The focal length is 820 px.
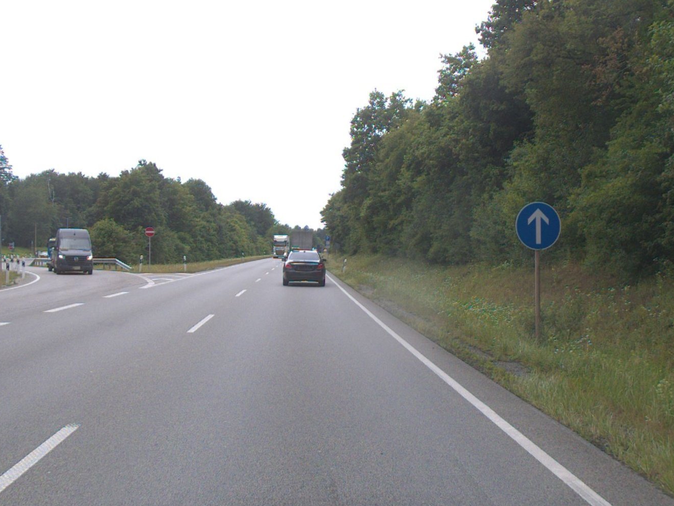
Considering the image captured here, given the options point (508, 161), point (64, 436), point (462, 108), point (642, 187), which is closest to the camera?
point (64, 436)

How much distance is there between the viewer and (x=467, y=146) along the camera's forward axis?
33.4 m

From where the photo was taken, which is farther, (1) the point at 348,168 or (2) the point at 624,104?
(1) the point at 348,168

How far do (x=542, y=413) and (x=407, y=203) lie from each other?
148 ft

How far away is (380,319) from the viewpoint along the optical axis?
1764 cm

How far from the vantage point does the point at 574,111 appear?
2511cm

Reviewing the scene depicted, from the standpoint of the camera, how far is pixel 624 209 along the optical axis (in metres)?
17.6

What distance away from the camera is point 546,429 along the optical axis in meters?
6.97

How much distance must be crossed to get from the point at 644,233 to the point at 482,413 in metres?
10.3

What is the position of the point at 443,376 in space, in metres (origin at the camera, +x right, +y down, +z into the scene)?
(1.26, 1.39, 9.73)

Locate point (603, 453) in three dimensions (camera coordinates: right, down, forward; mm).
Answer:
(1971, 1407, 6140)

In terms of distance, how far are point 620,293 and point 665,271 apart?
3.09ft

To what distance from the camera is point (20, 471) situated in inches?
213

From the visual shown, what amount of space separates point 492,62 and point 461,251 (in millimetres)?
13641

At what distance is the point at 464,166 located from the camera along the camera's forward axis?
33172 millimetres

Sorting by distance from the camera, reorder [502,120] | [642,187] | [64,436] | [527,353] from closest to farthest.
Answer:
[64,436] → [527,353] → [642,187] → [502,120]

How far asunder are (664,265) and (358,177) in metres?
48.8

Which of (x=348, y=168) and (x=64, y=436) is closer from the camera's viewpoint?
(x=64, y=436)

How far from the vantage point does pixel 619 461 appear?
5.99 metres

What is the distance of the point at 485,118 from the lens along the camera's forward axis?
1367 inches

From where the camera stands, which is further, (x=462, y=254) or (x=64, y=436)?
(x=462, y=254)

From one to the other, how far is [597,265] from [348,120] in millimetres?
50372

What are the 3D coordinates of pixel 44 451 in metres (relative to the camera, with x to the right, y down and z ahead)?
(-2.14, 1.39, 5.94)
